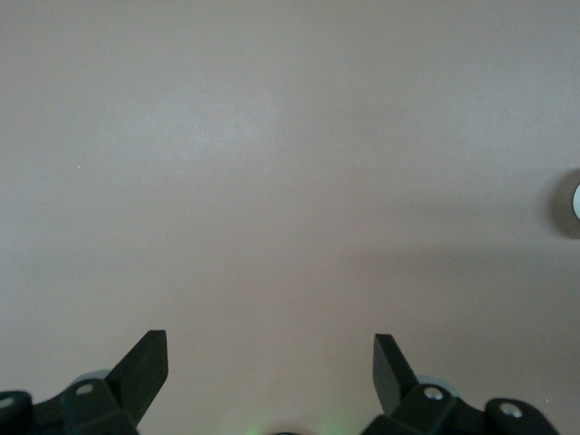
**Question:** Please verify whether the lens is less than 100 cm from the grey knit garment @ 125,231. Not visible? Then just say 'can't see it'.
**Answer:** can't see it

**Question:** How far off is the surface at 80,366 from whoever took this picture (cm)?
**Answer:** Measured from the camera, the surface at 80,366 is 70.1 cm away.

